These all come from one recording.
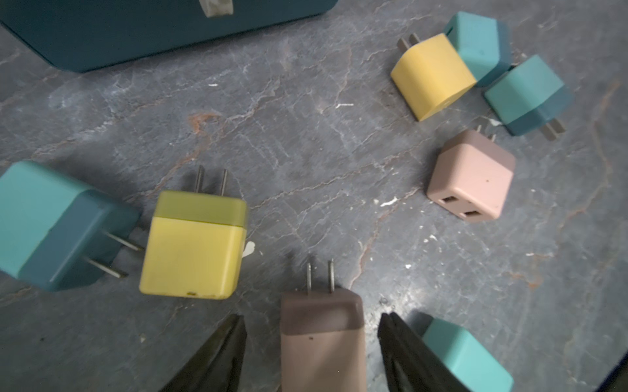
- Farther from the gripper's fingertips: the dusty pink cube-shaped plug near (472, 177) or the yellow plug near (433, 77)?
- the yellow plug
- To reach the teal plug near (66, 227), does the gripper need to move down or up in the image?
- up
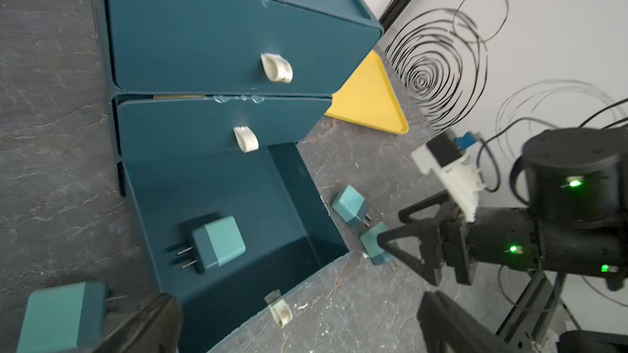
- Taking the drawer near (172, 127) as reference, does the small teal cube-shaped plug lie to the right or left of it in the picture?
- left
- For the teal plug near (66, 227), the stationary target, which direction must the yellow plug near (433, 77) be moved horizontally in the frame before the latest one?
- left
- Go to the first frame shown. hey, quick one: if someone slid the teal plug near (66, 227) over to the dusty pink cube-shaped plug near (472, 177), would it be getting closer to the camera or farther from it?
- farther
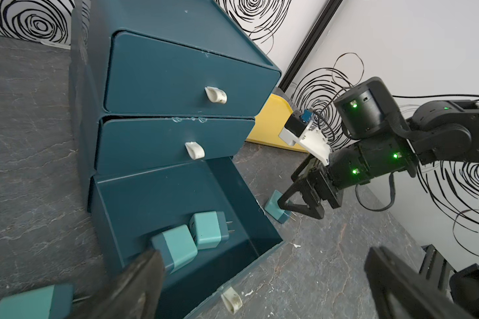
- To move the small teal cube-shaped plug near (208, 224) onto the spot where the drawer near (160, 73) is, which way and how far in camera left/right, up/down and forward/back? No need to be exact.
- 0.01 meters left / 0.17 meters up / 0.11 meters back
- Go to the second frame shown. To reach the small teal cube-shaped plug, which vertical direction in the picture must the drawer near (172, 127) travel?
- down
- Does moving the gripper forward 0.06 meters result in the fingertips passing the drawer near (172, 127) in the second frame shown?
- no
